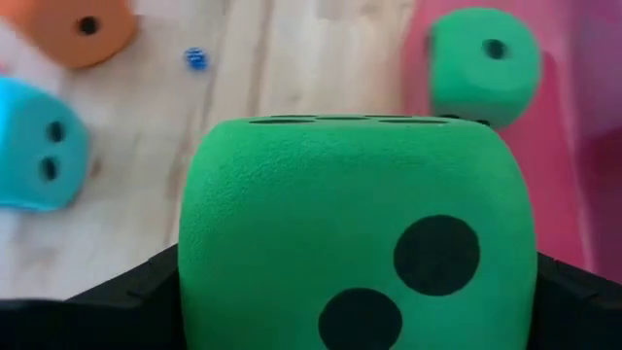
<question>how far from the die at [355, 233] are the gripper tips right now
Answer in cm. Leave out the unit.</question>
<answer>4.7</answer>
